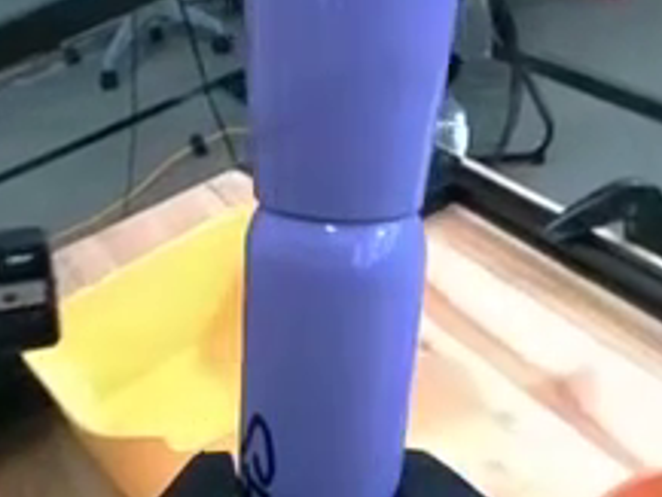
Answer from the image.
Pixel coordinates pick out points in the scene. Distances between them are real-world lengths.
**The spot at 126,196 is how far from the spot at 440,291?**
About 209.5 cm

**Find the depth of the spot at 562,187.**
About 229.9 cm

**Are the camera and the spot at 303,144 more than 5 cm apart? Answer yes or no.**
Yes

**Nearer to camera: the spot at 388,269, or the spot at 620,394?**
The spot at 388,269

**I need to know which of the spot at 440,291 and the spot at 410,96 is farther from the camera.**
The spot at 440,291

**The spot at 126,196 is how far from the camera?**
About 265.0 cm

